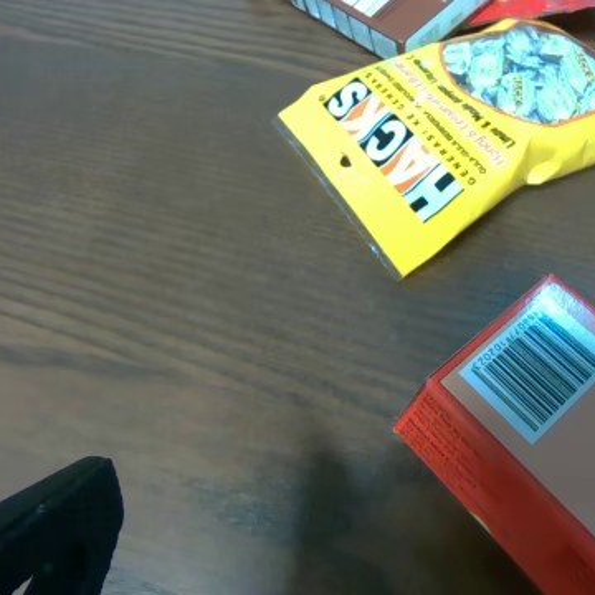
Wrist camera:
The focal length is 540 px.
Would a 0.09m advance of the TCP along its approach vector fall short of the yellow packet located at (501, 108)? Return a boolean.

True

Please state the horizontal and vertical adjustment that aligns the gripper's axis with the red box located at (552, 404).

0.056m right, 0.023m down

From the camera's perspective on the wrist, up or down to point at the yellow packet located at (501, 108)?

Up

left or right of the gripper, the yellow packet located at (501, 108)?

Right

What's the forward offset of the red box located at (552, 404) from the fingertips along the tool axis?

0.054m

